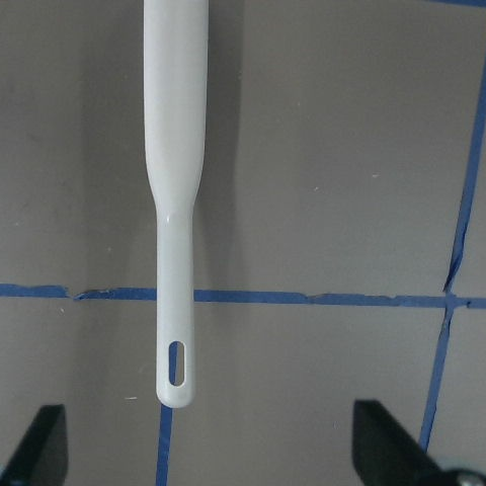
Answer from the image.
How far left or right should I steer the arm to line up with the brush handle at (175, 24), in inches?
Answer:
left: 0.4 inches
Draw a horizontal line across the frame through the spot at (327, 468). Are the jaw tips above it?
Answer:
yes
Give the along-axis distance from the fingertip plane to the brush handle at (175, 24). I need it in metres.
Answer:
0.138 metres
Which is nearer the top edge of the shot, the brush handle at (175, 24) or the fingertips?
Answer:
the brush handle at (175, 24)
